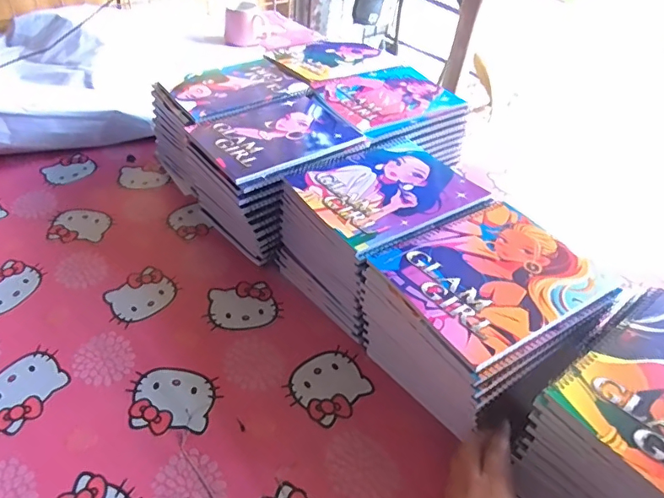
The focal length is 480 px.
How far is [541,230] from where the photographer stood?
534mm

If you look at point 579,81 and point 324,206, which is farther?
point 579,81

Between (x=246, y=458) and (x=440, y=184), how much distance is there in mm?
373

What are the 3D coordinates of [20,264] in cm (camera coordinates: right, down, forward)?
(-40.1, 2.0, 58.4)

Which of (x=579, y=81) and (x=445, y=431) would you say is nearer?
(x=445, y=431)

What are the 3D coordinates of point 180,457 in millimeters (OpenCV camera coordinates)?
(-141, 194, 434)

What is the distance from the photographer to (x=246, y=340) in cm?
53.9

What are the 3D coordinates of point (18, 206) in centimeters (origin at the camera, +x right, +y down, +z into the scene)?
(-46.5, -6.3, 67.0)

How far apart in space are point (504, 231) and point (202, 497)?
398mm

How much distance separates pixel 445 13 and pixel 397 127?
141.9 centimetres

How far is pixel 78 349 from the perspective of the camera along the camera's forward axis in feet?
1.657

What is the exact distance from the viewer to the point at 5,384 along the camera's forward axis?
46.4 cm

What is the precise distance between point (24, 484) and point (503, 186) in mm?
754

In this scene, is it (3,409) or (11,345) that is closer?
(3,409)

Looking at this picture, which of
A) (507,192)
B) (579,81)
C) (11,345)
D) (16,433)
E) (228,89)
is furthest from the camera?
(579,81)

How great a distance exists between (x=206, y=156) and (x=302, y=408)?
0.329 meters

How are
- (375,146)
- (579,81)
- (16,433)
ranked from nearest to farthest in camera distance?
(16,433)
(375,146)
(579,81)

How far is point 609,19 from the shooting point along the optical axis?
134.2 centimetres

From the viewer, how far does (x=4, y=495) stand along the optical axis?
1.283 feet

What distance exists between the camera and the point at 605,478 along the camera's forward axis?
1.214 feet

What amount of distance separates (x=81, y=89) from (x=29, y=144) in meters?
0.295

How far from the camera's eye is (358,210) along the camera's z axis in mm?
536

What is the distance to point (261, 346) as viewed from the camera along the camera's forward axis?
21.06 inches
